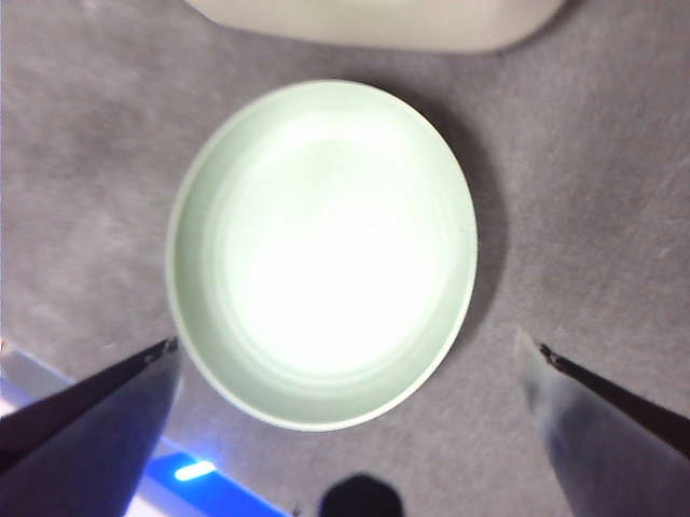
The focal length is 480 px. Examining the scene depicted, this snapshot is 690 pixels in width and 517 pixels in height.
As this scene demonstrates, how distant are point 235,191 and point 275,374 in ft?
0.402

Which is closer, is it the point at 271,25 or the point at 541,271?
the point at 541,271

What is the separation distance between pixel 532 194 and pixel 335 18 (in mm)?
140

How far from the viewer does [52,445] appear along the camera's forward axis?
0.079m

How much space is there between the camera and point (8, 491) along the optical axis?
0.070 m

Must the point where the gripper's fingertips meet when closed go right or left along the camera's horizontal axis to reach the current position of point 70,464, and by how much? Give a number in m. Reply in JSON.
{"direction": "left", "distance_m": 0.049}

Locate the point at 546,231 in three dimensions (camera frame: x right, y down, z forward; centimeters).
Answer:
(10.0, -1.4, 25.4)

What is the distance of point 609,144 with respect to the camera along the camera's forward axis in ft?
0.805

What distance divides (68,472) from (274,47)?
0.308m

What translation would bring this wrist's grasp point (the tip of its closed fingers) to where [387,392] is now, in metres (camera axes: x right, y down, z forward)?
(0.018, 0.048, 0.129)

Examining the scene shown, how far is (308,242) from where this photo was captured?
30.5 cm

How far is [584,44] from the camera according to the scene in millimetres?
254

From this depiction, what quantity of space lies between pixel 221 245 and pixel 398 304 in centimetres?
12.9

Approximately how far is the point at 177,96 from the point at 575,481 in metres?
0.357

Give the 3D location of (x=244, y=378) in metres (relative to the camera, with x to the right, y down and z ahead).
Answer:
(-0.069, 0.076, 0.305)

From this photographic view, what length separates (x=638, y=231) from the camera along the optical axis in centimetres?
23.7

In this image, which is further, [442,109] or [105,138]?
[105,138]

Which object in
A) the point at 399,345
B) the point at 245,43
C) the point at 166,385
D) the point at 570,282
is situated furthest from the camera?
the point at 245,43

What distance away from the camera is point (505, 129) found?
0.876 feet

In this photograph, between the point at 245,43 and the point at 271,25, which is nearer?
the point at 271,25

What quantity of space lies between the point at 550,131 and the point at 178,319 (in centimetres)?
24.7

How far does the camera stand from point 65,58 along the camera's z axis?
0.418m

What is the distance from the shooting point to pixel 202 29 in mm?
360

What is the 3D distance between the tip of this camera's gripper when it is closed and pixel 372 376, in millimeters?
152

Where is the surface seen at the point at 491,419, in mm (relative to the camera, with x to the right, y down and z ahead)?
(73, 86, 259)

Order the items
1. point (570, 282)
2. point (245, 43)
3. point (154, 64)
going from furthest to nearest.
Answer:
point (154, 64)
point (245, 43)
point (570, 282)

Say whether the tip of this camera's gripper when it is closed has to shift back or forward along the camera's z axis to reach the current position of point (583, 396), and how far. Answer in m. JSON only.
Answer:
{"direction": "back", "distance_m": 0.032}
